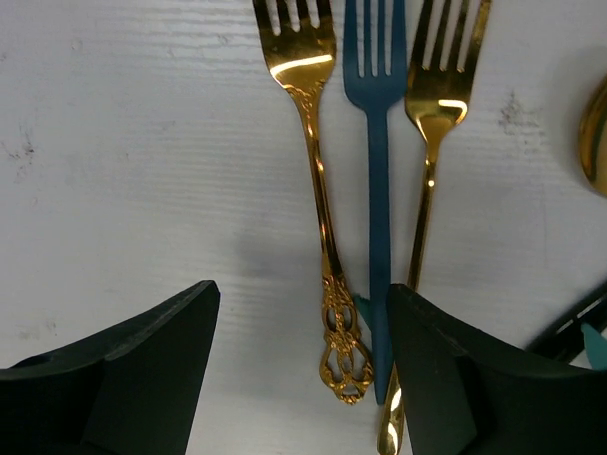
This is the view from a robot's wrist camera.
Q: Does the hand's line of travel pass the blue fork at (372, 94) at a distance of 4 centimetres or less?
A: No.
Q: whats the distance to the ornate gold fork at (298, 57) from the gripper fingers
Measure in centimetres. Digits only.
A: 8
